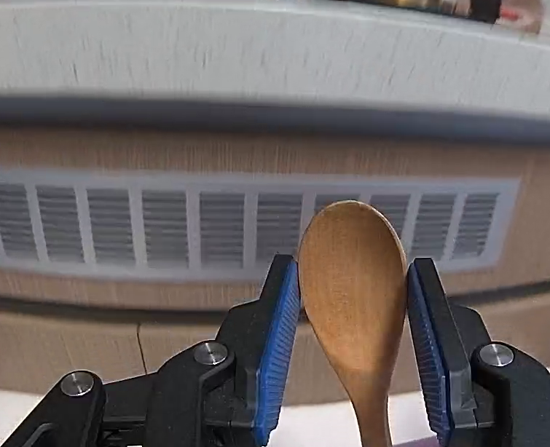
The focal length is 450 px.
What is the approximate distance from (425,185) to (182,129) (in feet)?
0.541

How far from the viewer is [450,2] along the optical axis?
1.456 ft

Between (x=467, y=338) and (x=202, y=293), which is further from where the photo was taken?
(x=202, y=293)

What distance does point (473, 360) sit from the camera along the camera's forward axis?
0.077m

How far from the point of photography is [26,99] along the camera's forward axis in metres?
0.237

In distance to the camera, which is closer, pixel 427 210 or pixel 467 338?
pixel 467 338

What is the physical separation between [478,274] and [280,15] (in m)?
0.258

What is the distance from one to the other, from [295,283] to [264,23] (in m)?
0.150

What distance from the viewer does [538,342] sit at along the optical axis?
15.73 inches

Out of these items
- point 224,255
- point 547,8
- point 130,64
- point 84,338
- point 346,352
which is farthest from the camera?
point 547,8

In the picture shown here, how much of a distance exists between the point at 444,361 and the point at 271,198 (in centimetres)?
21.4

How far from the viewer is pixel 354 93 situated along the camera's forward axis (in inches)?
9.23

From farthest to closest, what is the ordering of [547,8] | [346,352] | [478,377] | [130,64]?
[547,8] → [130,64] → [346,352] → [478,377]

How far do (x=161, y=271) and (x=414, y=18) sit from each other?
22.9 cm

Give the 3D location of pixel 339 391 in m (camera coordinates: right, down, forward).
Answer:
(0.052, 0.153, 0.382)

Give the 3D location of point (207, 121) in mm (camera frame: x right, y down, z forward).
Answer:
(-40, -59, 258)

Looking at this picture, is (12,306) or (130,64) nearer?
(130,64)

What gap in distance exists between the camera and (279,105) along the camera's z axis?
10.13 inches

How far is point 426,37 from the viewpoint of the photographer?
222 millimetres

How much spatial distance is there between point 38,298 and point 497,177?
1.170 ft

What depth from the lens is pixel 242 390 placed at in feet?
0.255

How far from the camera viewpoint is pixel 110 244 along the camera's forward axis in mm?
289

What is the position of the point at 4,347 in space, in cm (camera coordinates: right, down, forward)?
(-23.6, 11.5, 32.8)
